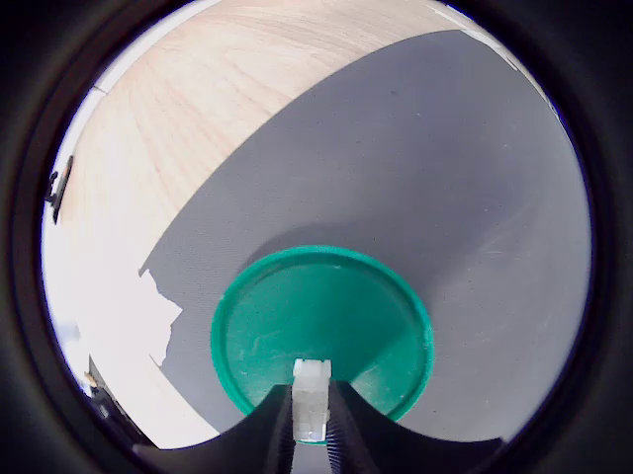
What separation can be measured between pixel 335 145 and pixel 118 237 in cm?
13.2

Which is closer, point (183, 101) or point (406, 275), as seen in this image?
point (406, 275)

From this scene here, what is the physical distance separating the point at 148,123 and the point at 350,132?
5.09 inches

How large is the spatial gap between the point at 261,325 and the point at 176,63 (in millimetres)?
203

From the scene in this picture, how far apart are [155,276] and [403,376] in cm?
12.0

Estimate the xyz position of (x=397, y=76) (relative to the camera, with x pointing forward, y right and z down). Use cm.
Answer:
(10.7, 3.9, -8.4)

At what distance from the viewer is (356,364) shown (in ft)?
0.316

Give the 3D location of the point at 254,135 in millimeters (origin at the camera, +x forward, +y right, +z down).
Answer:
(111, -28, -48)

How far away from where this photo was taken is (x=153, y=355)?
0.358 feet

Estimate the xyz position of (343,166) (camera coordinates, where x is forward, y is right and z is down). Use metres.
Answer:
(0.105, 0.009, -0.030)

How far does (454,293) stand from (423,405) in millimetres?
53

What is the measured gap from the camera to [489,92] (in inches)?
3.93

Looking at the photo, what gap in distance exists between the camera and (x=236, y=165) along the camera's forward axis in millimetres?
111

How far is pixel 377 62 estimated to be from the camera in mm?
109

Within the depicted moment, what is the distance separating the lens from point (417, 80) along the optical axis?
0.345ft

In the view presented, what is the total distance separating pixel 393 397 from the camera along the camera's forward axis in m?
0.093

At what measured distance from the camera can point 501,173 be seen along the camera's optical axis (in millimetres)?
96

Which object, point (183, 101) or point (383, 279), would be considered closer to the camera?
point (383, 279)

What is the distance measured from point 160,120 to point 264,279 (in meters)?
0.120

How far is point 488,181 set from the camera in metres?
0.097
